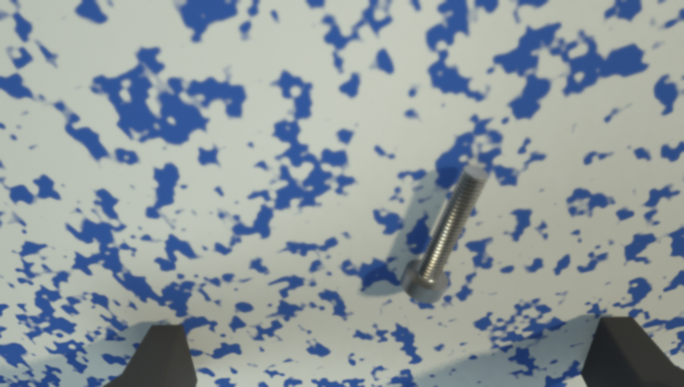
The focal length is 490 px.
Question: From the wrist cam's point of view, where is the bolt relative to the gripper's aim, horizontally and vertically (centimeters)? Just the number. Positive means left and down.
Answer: (-0.9, -4.0)

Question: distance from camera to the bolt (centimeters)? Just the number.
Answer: 9.6

